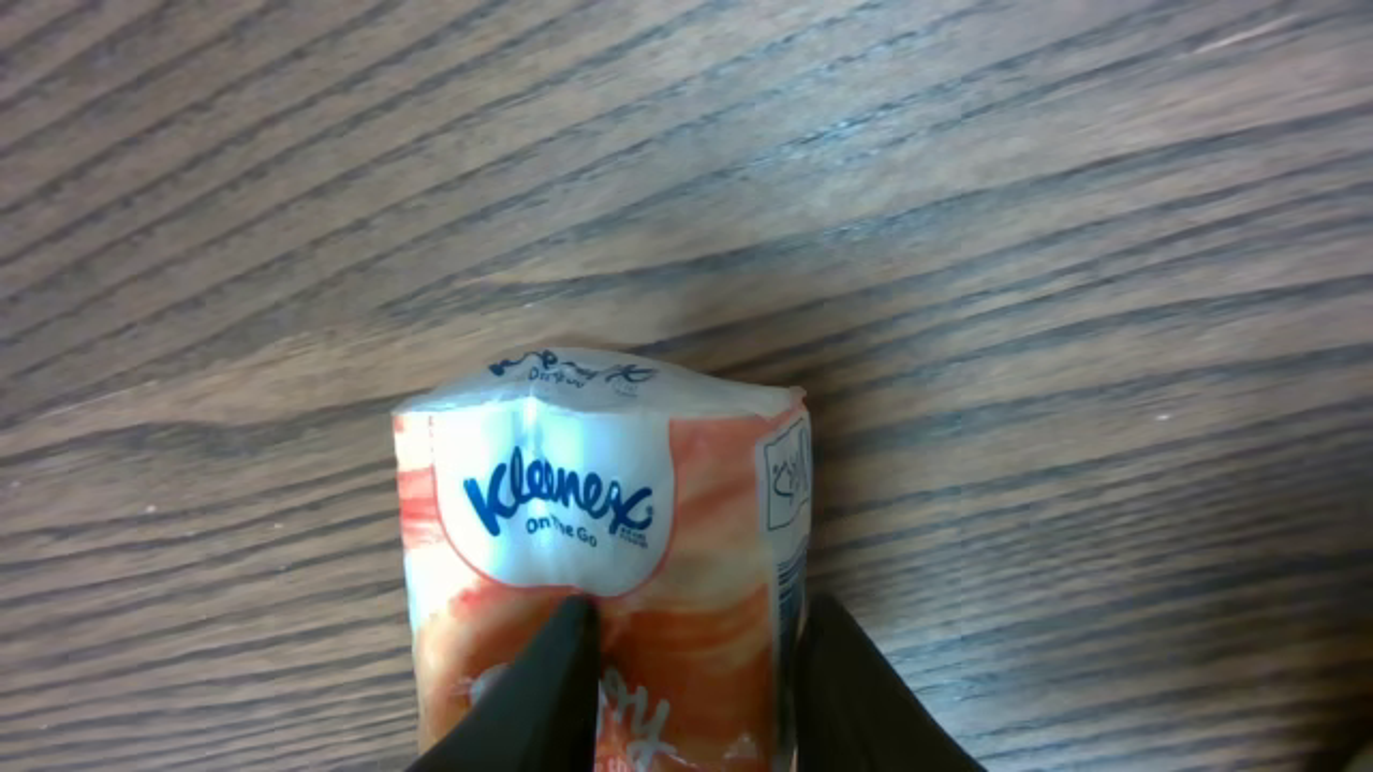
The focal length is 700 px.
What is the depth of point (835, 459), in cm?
10.5
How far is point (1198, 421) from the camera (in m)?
0.099
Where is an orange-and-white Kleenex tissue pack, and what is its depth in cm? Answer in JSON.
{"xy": [608, 468], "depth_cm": 8.2}
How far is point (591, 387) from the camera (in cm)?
9.0
